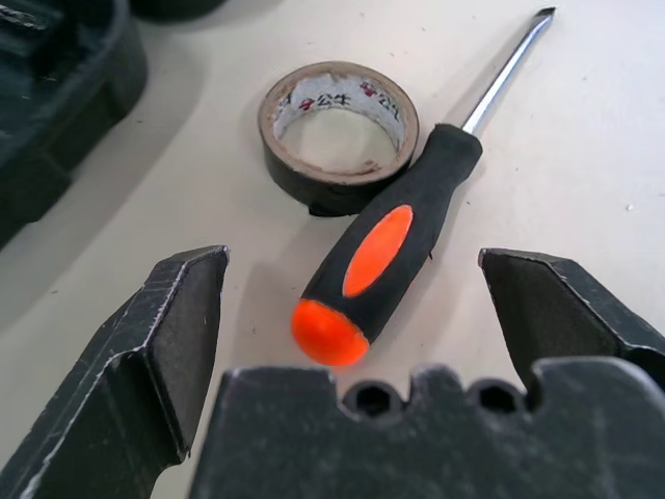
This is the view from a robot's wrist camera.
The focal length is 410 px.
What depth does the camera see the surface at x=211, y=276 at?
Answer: about 94 millimetres
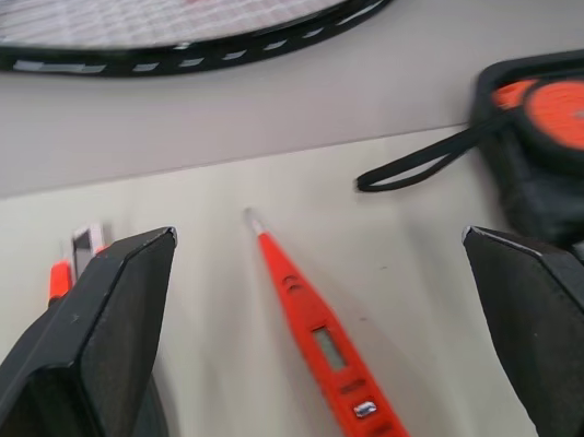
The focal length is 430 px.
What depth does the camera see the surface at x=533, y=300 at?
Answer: about 76 millimetres
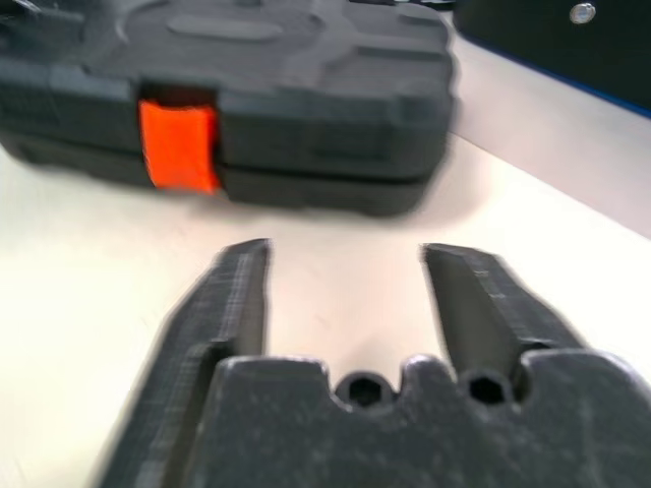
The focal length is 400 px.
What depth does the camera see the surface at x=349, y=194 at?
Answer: about 182 millimetres
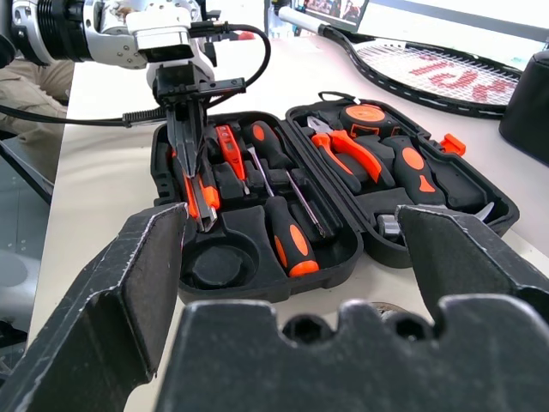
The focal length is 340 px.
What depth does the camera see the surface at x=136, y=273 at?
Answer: about 64 millimetres
